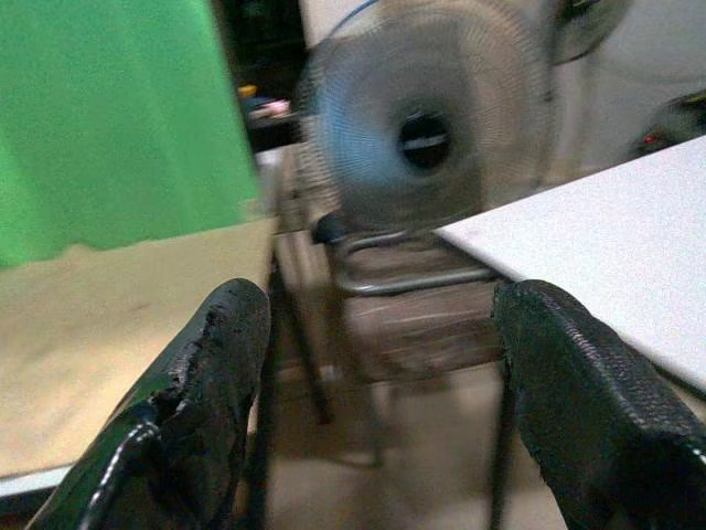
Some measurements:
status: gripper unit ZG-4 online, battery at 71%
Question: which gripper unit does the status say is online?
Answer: the status says gripper unit ZG-4 is online.

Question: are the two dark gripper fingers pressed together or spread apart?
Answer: they're spread apart with a wide gap between them.

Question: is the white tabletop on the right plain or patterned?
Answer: it looks plain, with no obvious pattern on it.

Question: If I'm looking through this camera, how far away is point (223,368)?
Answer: About 7.5 cm

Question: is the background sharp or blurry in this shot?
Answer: the background is pretty blurry.

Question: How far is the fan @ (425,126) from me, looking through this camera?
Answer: About 79.0 cm

